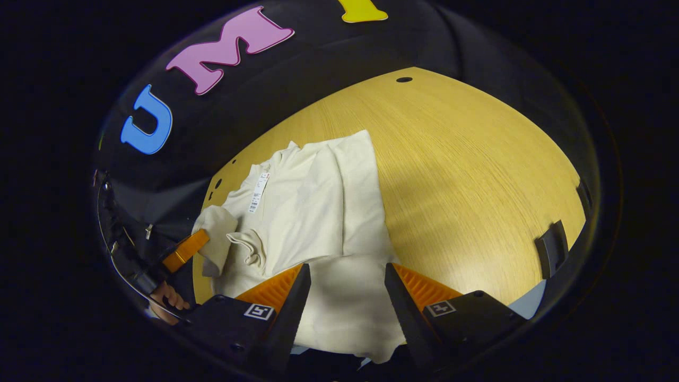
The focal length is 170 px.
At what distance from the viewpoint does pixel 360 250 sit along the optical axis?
19.7 centimetres

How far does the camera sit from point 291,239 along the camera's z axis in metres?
0.253

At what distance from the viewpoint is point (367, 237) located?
0.657 ft

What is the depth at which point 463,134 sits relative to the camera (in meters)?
0.220

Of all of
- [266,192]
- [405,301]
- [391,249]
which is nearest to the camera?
[405,301]

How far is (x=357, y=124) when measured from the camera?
0.359 m

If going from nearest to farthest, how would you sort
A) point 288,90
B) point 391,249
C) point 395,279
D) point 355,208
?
point 395,279 < point 391,249 < point 355,208 < point 288,90

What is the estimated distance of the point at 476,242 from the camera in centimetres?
14.6

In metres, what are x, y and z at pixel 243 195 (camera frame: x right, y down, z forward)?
(-0.269, 0.000, 0.416)

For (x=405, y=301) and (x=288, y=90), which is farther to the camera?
(x=288, y=90)

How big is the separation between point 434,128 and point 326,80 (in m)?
0.440

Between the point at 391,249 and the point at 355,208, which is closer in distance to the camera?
the point at 391,249

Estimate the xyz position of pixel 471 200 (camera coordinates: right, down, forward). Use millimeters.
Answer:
(171, 7, 173)

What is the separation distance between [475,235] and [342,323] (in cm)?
19.8

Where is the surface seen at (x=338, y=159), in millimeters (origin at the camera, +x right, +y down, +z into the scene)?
(-3, -72, 298)

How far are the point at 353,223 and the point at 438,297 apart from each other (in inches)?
6.27

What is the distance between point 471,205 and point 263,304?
0.243 meters

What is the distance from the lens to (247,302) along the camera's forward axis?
0.225ft

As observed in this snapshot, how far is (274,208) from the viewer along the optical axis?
0.318 metres

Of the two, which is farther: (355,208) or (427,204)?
(355,208)

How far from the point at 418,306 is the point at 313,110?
62.4cm

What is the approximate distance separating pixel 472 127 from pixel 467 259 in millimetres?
256

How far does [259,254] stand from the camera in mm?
256
